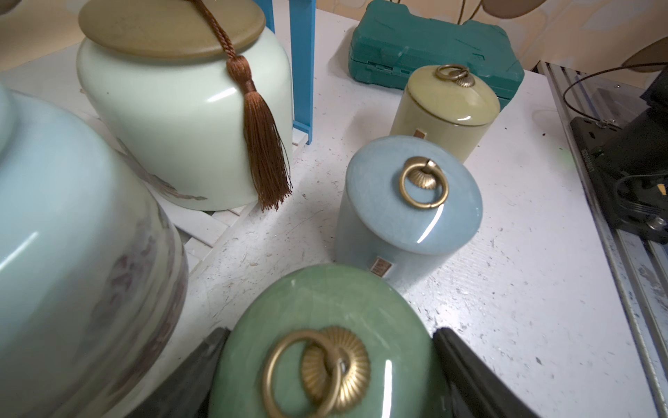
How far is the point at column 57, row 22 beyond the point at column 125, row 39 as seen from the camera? About 22.4 cm further away.
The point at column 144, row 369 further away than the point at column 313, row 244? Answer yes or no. No
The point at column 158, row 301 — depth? Maybe 10.7 cm.
